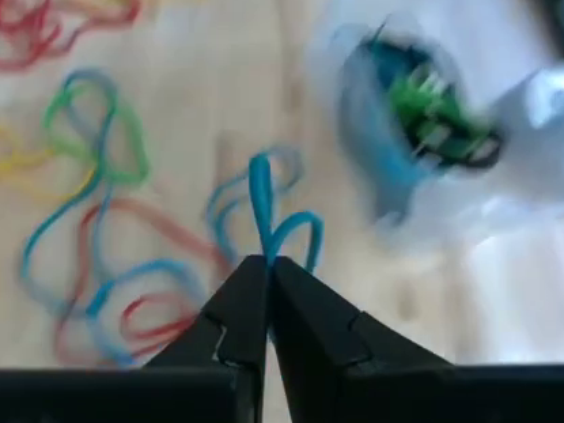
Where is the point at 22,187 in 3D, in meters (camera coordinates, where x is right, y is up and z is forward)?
(-0.131, 0.012, 0.210)

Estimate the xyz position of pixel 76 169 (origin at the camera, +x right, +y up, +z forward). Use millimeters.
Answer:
(-110, 23, 227)

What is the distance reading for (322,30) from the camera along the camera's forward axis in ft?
1.211

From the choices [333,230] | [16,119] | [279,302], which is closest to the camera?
[279,302]

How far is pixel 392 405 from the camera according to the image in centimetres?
5.0

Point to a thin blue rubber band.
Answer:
(265, 214)

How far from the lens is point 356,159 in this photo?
0.314m

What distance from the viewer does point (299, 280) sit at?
0.300 feet

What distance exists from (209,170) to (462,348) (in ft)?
0.634

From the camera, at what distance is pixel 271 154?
0.950 ft

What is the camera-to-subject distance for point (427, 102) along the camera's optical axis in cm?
32.4

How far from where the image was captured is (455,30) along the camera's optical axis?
461 mm

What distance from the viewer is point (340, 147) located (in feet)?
1.046

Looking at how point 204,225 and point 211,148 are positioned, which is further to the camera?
point 211,148

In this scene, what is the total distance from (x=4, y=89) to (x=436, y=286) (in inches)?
11.39

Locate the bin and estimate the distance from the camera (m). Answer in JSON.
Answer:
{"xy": [442, 139], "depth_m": 0.317}

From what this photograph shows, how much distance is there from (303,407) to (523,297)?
0.306 meters

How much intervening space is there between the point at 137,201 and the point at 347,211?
0.445ft

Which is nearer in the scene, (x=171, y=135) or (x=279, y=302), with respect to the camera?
(x=279, y=302)
